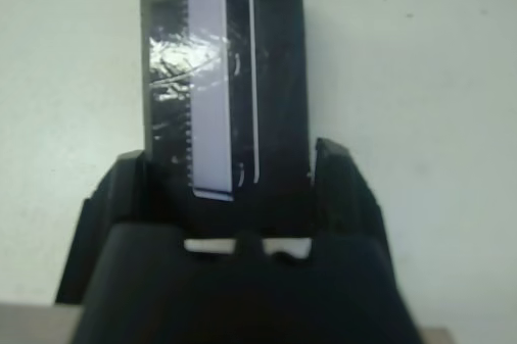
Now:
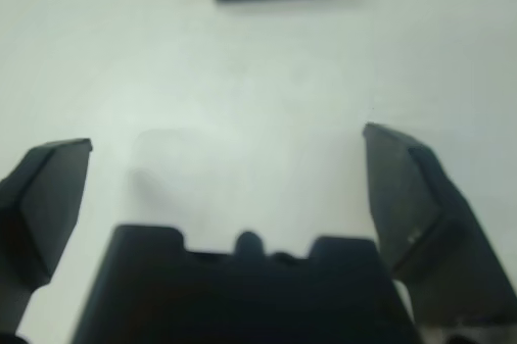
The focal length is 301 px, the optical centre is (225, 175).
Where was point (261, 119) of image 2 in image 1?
out of view
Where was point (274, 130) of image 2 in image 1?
out of view
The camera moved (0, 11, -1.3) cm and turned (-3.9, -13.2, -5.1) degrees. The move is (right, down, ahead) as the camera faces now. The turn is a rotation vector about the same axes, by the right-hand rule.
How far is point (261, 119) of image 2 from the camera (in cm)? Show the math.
Match in image 1: out of view, so can't triangulate
Estimated depth ≈ 11.8 cm
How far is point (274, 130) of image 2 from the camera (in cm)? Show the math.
Match in image 1: out of view, so can't triangulate
Estimated depth ≈ 11.7 cm
